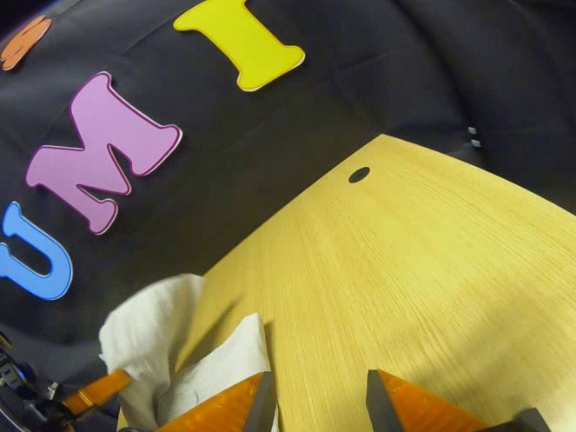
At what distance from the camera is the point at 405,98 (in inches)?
25.04

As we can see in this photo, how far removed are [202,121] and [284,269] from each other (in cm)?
42.0

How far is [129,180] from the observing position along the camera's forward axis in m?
0.60

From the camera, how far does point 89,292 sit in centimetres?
70.1

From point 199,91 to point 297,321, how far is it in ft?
1.87

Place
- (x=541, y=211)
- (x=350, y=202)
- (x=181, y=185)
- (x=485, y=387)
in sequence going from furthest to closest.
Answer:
(x=181, y=185)
(x=350, y=202)
(x=541, y=211)
(x=485, y=387)

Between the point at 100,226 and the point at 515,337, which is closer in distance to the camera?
the point at 515,337

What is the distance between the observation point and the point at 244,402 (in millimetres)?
98

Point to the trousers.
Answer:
(166, 354)

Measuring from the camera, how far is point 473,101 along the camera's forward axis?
1.793 ft

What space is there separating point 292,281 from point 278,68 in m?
0.53

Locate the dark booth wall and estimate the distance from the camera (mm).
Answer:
[366,67], 597 mm

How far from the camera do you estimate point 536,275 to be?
0.18 m

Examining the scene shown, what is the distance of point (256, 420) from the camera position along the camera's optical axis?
0.08 metres

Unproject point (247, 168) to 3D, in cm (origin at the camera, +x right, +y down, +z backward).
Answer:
(-10.1, -13.5, -67.5)

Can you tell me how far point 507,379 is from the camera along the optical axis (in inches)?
5.30

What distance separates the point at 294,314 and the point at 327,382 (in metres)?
0.15

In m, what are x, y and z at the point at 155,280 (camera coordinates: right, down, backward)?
(-0.411, 0.207, -0.765)

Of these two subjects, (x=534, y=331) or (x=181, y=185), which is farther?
(x=181, y=185)
